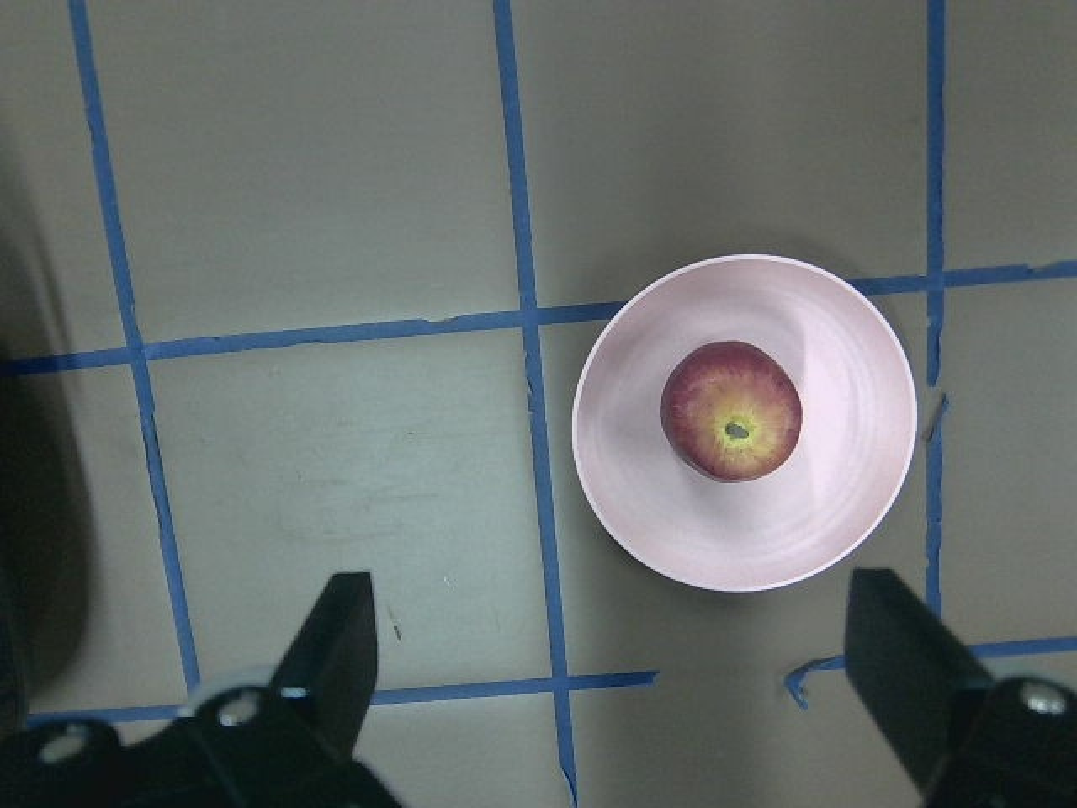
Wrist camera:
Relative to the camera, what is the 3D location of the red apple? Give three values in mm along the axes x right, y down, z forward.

(92, 1, 406)

